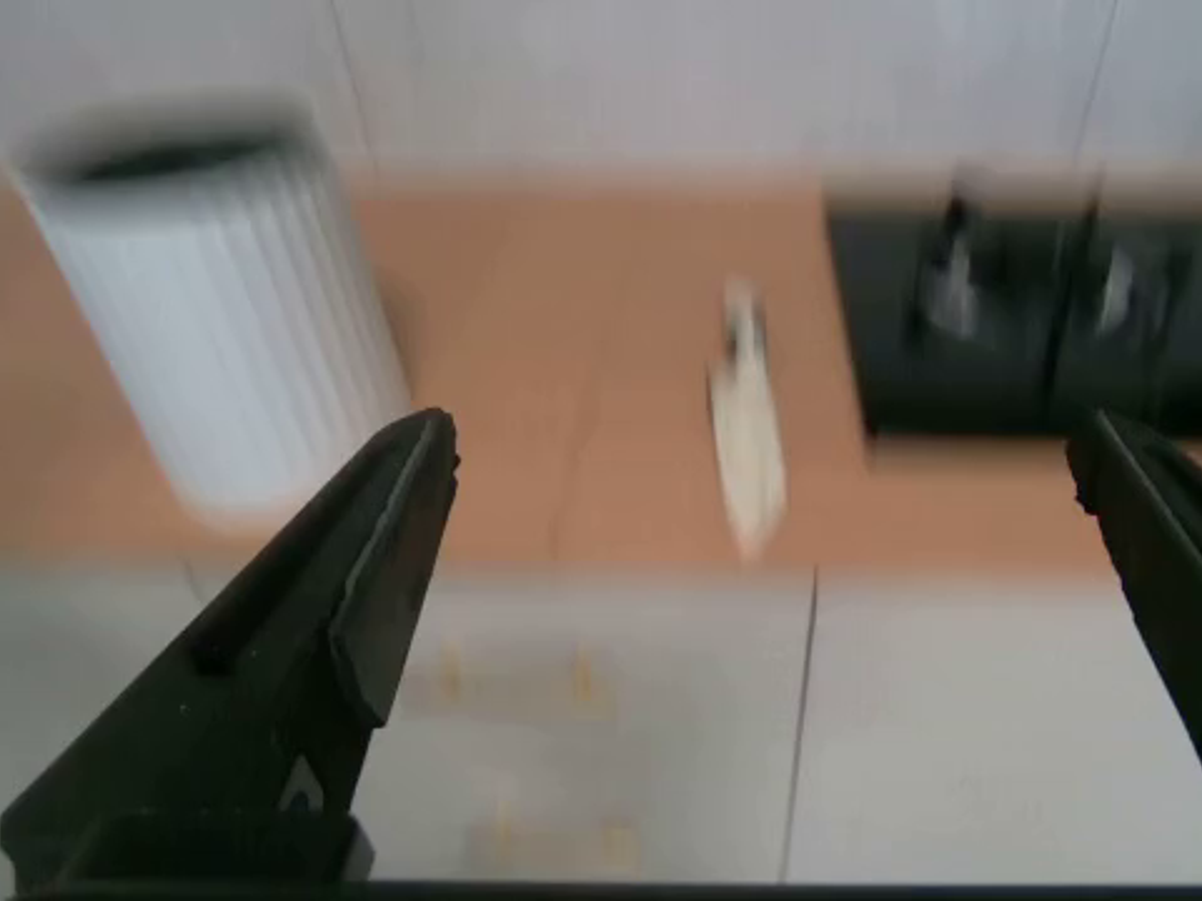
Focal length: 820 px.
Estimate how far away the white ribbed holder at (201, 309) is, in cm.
42.0
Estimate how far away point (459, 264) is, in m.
0.737
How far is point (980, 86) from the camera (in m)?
0.868
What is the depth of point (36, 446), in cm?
55.0
